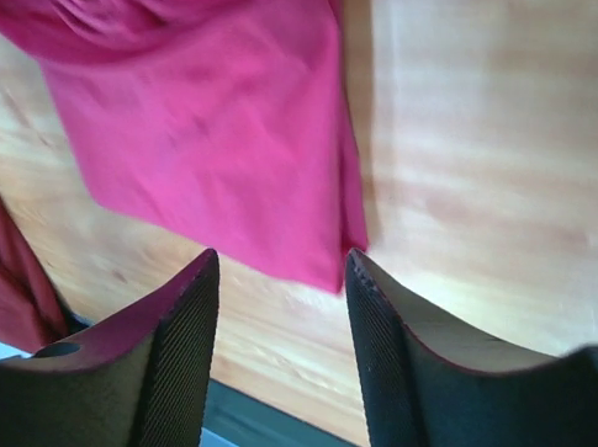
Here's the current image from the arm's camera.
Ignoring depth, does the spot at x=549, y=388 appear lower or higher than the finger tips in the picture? lower
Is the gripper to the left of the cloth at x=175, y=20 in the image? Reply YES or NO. NO
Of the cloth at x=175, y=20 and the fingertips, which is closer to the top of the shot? the cloth at x=175, y=20
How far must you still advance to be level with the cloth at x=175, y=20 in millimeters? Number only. 84
